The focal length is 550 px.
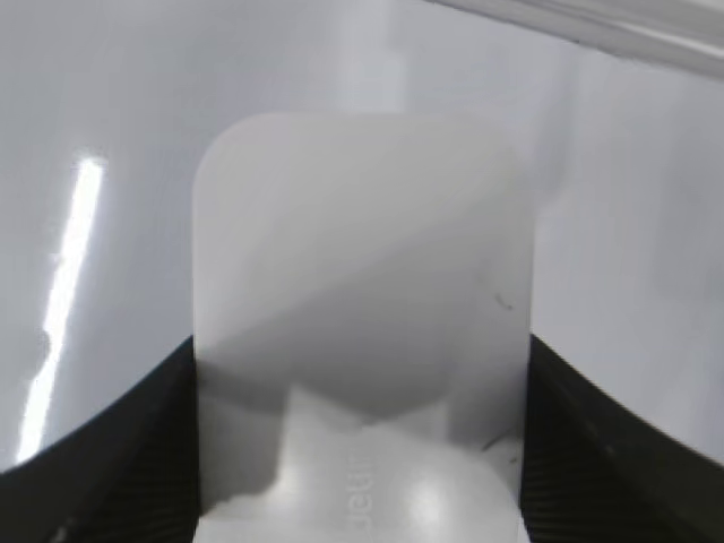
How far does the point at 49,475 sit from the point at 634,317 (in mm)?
248

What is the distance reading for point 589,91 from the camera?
0.24m

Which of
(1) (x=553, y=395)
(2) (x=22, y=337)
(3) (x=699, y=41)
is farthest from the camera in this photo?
(2) (x=22, y=337)

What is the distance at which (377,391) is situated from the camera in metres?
0.10

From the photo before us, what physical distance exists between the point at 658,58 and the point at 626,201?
2.45 inches

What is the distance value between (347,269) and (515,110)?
0.589 feet

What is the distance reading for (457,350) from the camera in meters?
0.10

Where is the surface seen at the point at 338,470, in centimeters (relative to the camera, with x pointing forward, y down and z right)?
(10.1, 4.0, -0.5)

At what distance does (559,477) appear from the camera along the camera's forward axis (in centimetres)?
8.8

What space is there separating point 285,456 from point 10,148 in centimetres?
25.0

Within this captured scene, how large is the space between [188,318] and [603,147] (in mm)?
212

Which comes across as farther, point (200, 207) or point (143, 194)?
point (143, 194)

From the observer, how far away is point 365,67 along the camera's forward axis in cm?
25.2

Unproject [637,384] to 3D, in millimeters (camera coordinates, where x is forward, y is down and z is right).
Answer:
(261, 62, 127)

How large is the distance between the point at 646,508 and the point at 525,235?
0.05 metres

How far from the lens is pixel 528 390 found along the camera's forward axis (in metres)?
0.10

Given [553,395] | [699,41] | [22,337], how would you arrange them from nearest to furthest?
[553,395], [699,41], [22,337]

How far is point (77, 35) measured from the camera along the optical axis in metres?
0.26

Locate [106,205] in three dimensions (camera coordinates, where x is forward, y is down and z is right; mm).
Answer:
(273, -22, -126)

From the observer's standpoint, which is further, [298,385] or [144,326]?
[144,326]

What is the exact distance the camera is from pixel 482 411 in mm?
101

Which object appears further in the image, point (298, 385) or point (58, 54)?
point (58, 54)

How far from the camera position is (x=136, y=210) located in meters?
0.27
